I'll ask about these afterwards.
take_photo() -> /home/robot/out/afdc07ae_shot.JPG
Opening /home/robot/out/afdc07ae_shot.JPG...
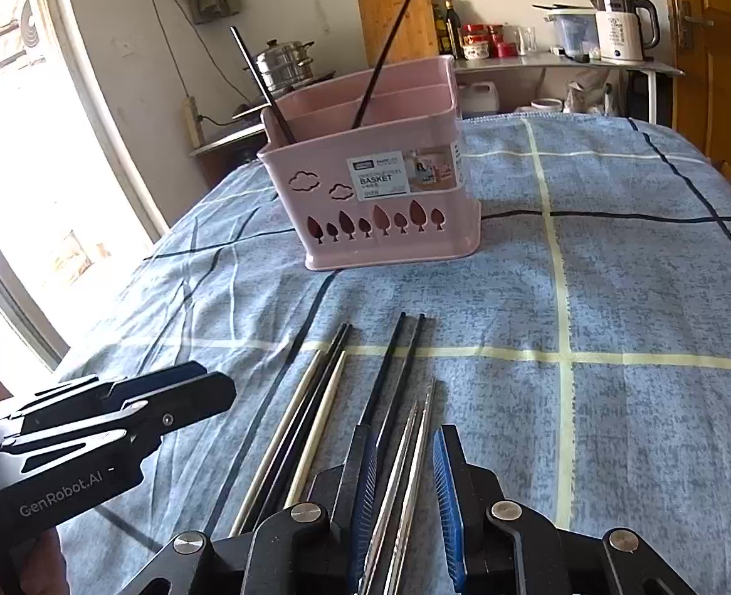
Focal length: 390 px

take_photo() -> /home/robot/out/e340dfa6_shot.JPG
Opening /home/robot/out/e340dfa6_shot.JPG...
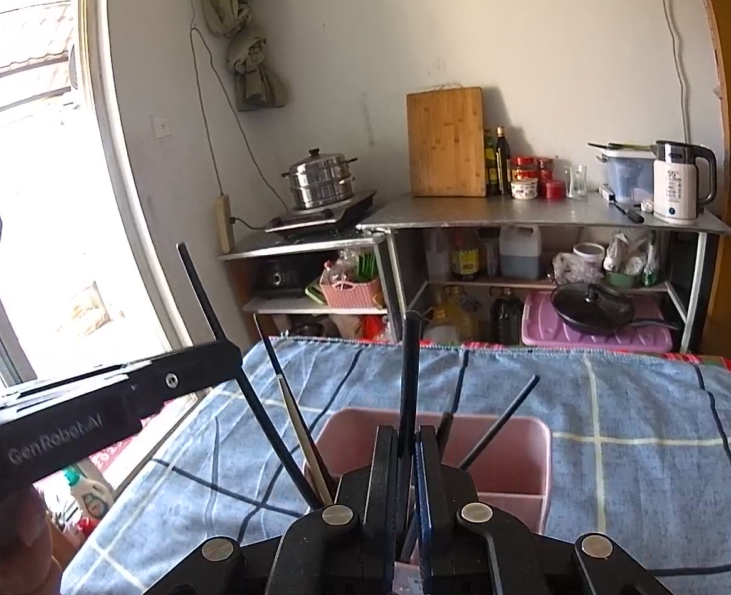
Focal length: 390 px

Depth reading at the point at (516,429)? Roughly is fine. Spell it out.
twenty-two centimetres
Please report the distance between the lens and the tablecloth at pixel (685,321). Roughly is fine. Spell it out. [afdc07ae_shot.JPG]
seventeen centimetres
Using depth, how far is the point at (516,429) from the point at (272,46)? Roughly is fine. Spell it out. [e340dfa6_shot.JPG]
one hundred ninety centimetres
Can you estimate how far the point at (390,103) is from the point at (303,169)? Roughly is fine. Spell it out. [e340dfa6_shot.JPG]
forty-seven centimetres
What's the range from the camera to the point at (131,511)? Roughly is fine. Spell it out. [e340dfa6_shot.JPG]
thirty-six centimetres
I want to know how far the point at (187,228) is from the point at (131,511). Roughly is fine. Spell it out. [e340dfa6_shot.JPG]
one hundred twenty-one centimetres
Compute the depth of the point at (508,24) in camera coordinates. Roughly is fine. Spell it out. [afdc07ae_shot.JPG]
one hundred eighteen centimetres
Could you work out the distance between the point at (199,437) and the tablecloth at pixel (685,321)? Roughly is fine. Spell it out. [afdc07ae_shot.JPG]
thirty-one centimetres
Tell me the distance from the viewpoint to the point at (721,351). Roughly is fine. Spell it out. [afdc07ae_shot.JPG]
fourteen centimetres
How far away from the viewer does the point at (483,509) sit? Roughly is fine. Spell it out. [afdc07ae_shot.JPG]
seven centimetres
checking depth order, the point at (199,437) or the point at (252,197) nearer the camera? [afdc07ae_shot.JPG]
the point at (199,437)
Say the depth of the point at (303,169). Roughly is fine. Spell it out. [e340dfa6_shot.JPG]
one hundred thirty-nine centimetres
